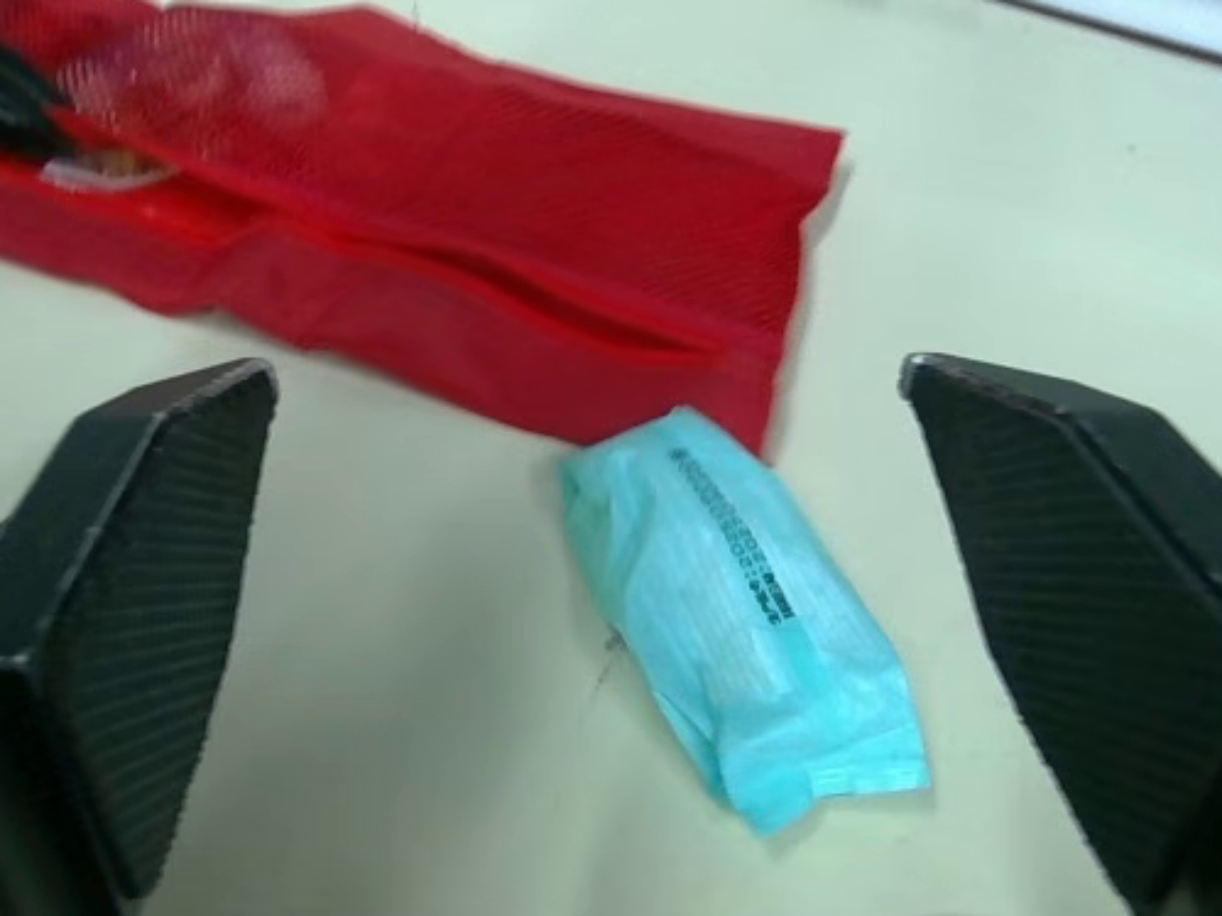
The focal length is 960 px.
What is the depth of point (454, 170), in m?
0.336
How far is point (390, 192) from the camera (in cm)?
32.2
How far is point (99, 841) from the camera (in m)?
0.063
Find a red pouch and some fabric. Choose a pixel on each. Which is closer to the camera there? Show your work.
Red pouch: at (564, 258), depth ≈ 30.4 cm
Fabric: at (775, 679), depth ≈ 18.3 cm
Comparison: 18.3 < 30.4
Closer: fabric
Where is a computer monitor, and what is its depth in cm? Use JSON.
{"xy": [1113, 552], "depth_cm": 6.8}
